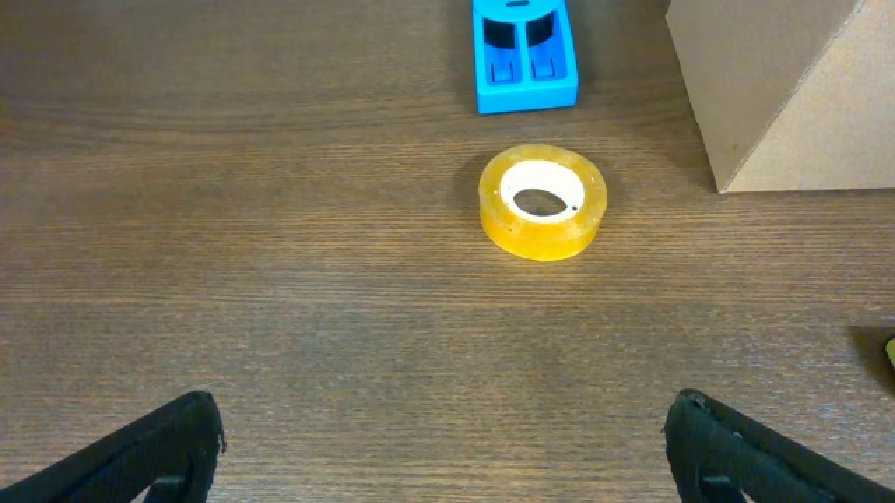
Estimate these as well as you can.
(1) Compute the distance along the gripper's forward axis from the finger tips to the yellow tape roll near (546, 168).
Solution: Something like 0.137 meters.
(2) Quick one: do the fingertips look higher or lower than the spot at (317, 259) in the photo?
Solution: In the photo, the fingertips appear lower than the spot at (317, 259).
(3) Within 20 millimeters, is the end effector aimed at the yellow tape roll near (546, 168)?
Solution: No
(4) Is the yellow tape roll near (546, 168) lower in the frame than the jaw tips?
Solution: No.
